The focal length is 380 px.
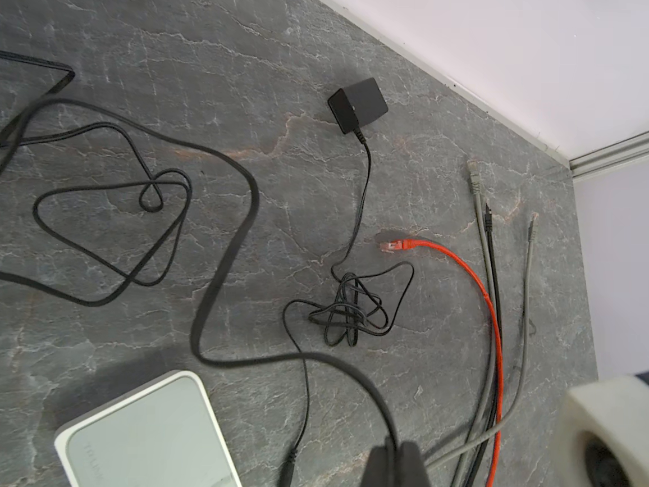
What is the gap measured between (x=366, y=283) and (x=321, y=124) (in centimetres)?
14.6

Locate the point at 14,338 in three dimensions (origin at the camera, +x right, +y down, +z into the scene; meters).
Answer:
(-0.158, 0.047, 0.228)

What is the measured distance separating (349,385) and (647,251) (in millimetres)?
657

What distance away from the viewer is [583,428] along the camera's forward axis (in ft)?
0.28

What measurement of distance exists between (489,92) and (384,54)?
0.22 meters

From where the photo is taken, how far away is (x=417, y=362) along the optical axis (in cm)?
37.4

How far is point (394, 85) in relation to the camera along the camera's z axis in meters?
0.43

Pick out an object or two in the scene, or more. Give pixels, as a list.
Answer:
- cable (256, 200)

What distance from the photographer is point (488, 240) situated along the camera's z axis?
0.48 meters

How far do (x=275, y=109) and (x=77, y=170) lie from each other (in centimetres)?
15.1

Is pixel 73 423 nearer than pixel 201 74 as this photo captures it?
Yes

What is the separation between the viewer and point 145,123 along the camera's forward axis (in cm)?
28.3

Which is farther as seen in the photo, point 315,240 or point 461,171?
point 461,171

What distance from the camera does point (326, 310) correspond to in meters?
0.32

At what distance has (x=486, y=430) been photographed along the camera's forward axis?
16.01 inches

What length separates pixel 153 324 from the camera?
0.857ft

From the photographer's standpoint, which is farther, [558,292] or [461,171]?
[558,292]

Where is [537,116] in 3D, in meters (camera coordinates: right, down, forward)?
(0.367, -0.204, 0.605)
